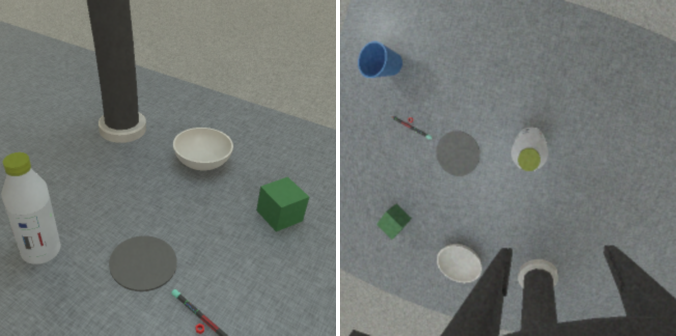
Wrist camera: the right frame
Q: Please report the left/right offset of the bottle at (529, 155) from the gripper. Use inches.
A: Left: 0.7 inches.
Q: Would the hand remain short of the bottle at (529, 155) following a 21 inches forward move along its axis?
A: No.
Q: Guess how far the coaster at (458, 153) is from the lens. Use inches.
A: 19.3 inches.
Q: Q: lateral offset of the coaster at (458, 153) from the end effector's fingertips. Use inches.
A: Left: 6.4 inches.
